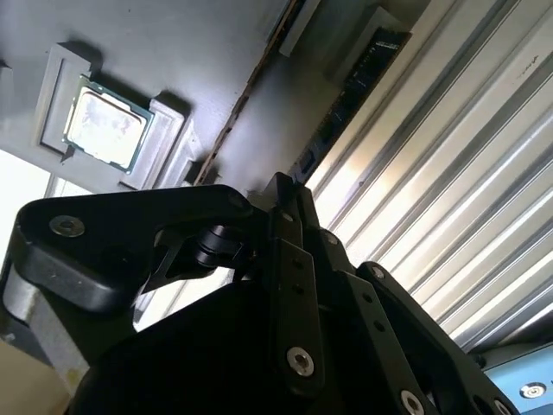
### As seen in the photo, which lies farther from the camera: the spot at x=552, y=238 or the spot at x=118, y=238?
It would be the spot at x=552, y=238.

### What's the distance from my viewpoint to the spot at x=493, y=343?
Maybe 26.8 cm.

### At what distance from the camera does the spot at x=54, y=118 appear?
Maybe 16.9 cm.

